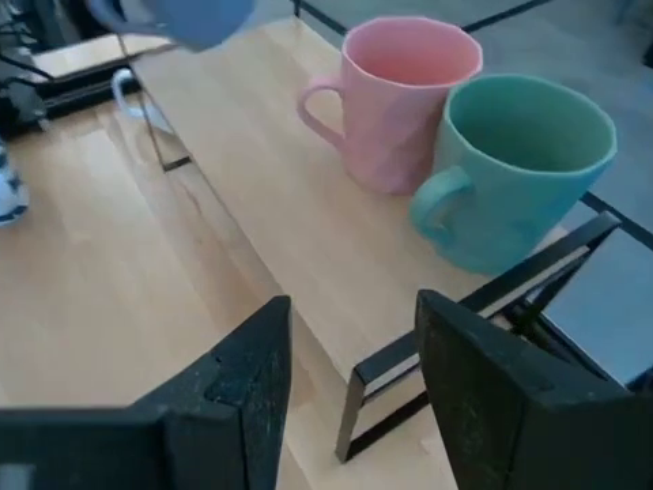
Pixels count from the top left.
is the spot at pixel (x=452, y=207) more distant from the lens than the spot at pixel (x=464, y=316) yes
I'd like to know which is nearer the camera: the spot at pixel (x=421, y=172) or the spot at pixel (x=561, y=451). spot at pixel (x=561, y=451)
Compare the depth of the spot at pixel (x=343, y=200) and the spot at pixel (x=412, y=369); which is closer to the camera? spot at pixel (x=412, y=369)
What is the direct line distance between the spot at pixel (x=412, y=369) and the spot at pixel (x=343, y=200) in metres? 0.136
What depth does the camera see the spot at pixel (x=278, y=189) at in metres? 0.333
